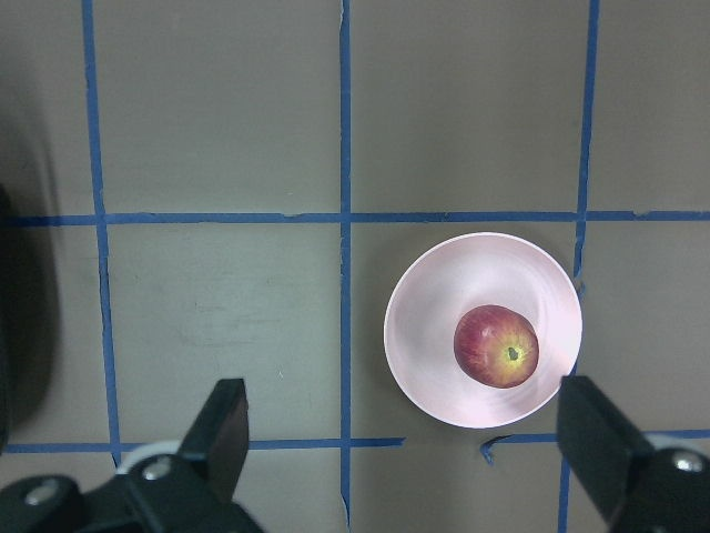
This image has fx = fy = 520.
**Could you estimate how far pixel (x=92, y=453) is from the camera, in millimetres? Tell me briefly.**
The camera is separated from pixel (x=92, y=453) by 534 mm.

**Can you estimate how far pixel (x=46, y=435) is from pixel (x=29, y=218), in millimetres? Tell me briefly.**
The actual distance between pixel (x=29, y=218) and pixel (x=46, y=435) is close to 222 mm.

**the depth at pixel (x=114, y=386), in millimetres? Tell me briefly.**
The distance between the lens and pixel (x=114, y=386) is 525 mm.

**Guess how far pixel (x=46, y=435) is from the lens. [millimetres] Tell me briefly.**
From where the picture was taken, pixel (x=46, y=435) is about 529 mm away.

